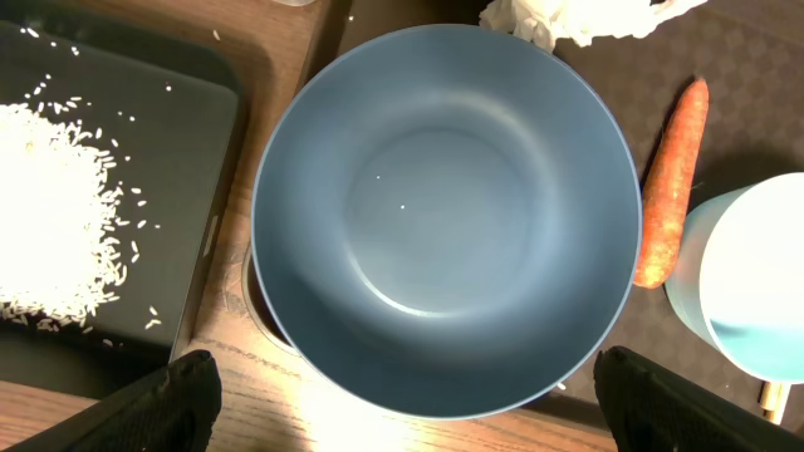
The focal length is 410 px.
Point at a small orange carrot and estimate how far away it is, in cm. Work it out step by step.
Position in the image: (668, 186)
Endpoints: (647, 286), (688, 87)
Apparent size = sqrt((688 - 647)**2 + (286 - 87)**2) = 203 px
Real size ~ 12.7 cm
Distance = focal length * real size / apparent size = 410 * 12.7 / 203 = 25.7 cm
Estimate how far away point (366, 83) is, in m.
0.22
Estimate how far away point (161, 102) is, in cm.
23.6
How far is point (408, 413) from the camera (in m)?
0.21
